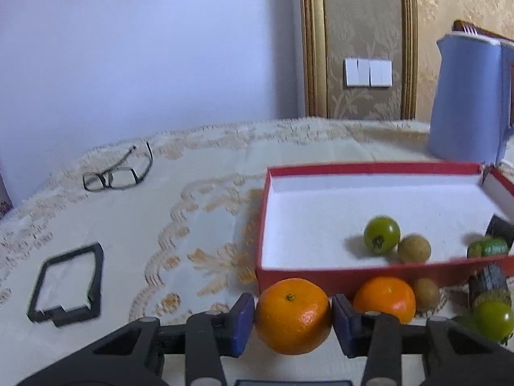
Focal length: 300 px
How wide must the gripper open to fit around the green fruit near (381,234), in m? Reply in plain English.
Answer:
The real width of the green fruit near (381,234) is roughly 0.034 m.
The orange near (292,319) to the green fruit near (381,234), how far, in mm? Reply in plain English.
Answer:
Straight-line distance, the orange near (292,319) to the green fruit near (381,234): 145 mm.
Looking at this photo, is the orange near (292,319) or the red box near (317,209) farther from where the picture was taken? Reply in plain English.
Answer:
Ranking the orange near (292,319) and the red box near (317,209) by depth, the farther comes out as the red box.
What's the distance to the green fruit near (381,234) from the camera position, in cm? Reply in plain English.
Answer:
The z-distance from the camera to the green fruit near (381,234) is 25.0 cm.
